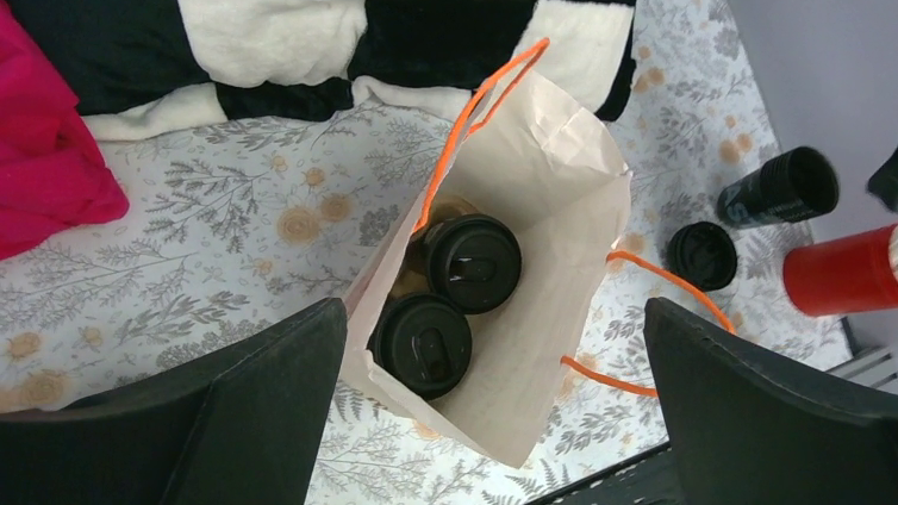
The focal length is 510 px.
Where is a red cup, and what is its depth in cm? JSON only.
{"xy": [841, 280], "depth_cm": 67.3}
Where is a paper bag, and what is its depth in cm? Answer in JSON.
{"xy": [538, 169], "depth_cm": 40.8}
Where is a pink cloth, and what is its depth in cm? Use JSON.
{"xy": [58, 189], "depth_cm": 39.9}
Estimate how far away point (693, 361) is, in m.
0.112
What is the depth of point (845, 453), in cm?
6.3
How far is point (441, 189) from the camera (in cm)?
53.4
